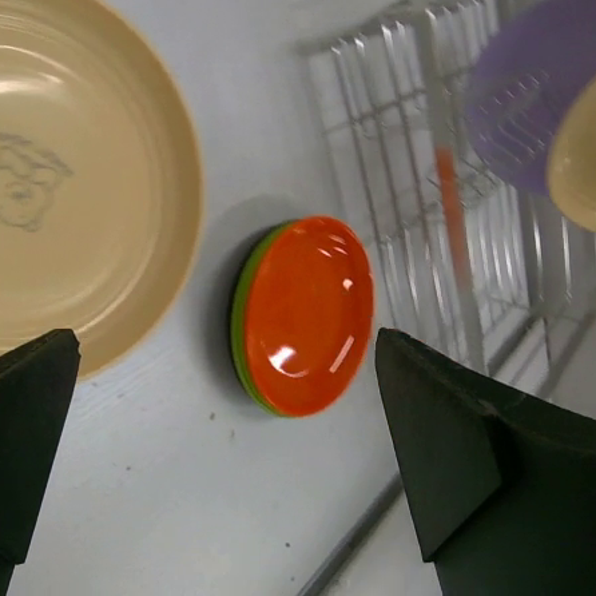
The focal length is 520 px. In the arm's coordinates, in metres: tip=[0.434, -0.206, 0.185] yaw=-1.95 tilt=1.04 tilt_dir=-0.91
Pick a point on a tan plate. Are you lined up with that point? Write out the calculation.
Tan plate: at (6, 161)
Going straight down, the gripper lands at: (28, 303)
Offset right in the image ≈ -0.009 m
Offset up in the image ≈ 0.073 m
Image right, in the arm's axes = (cos(yaw), sin(yaw)) = (cos(-1.95), sin(-1.95)) = (-0.370, -0.929)
Image up, in the arm's axes = (-sin(yaw), cos(yaw)) = (0.929, -0.370)
Move = offset right × image right + offset up × image up = -0.009 × (-0.370, -0.929) + 0.073 × (0.929, -0.370) = (0.071, -0.019) m
New position = tip + move = (0.434, -0.206) + (0.071, -0.019) = (0.505, -0.225) m
Length of the move = √(0.071² + (-0.019)²) = 0.073 m
Lined up (within 0.02 m)? 0.073 ≥ 0.02, so no
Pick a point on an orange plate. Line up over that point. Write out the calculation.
Orange plate: at (309, 312)
Going straight down, the gripper lands at: (28, 303)
Offset right in the image ≈ 0.220 m
Offset up in the image ≈ -0.021 m
Image right, in the arm's axes = (cos(yaw), sin(yaw)) = (cos(-1.95), sin(-1.95)) = (-0.370, -0.929)
Image up, in the arm's axes = (-sin(yaw), cos(yaw)) = (0.929, -0.370)
Move = offset right × image right + offset up × image up = 0.220 × (-0.370, -0.929) + (-0.021) × (0.929, -0.370) = (-0.101, -0.197) m
New position = tip + move = (0.434, -0.206) + (-0.101, -0.197) = (0.333, -0.403) m
Length of the move = √((-0.101)² + (-0.197)²) = 0.221 m
Lined up before the move (within 0.02 m)? 0.221 ≥ 0.02, so no
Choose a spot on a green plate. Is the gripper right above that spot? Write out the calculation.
Green plate: at (241, 295)
Going straight down, the gripper lands at: (28, 303)
Offset right in the image ≈ 0.135 m
Offset up in the image ≈ -0.002 m
Image right, in the arm's axes = (cos(yaw), sin(yaw)) = (cos(-1.95), sin(-1.95)) = (-0.370, -0.929)
Image up, in the arm's axes = (-sin(yaw), cos(yaw)) = (0.929, -0.370)
Move = offset right × image right + offset up × image up = 0.135 × (-0.370, -0.929) + (-0.002) × (0.929, -0.370) = (-0.052, -0.125) m
New position = tip + move = (0.434, -0.206) + (-0.052, -0.125) = (0.382, -0.331) m
Length of the move = √((-0.052)² + (-0.125)²) = 0.135 m
Lined up (within 0.02 m)? 0.135 ≥ 0.02, so no
